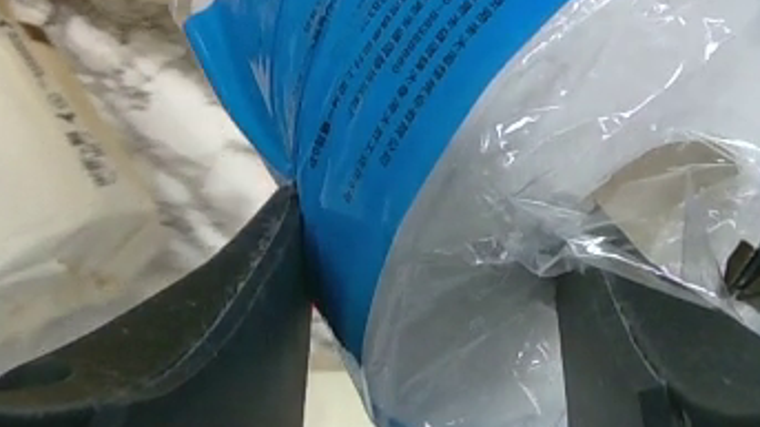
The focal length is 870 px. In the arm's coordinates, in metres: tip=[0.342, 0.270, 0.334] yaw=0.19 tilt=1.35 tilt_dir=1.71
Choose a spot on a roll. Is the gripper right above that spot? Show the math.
Roll: pixel (537, 25)
Going straight down, the gripper lands at: (440, 205)
Offset right in the picture ≈ 0.002 m
Offset up in the picture ≈ 0.004 m
Picture right, in the arm's axes = (cos(yaw), sin(yaw)) = (cos(0.19), sin(0.19)) = (0.982, 0.189)
Picture up, in the arm's axes = (-sin(yaw), cos(yaw)) = (-0.189, 0.982)
Move = offset right × picture right + offset up × picture up = 0.002 × (0.982, 0.189) + 0.004 × (-0.189, 0.982) = (0.001, 0.004) m
Target = tip + move = (0.342, 0.270) + (0.001, 0.004) = (0.343, 0.274) m
Length of the move = √(0.001² + 0.004²) = 0.004 m
Lined up (within 0.02 m)? 0.004 < 0.02, so yes
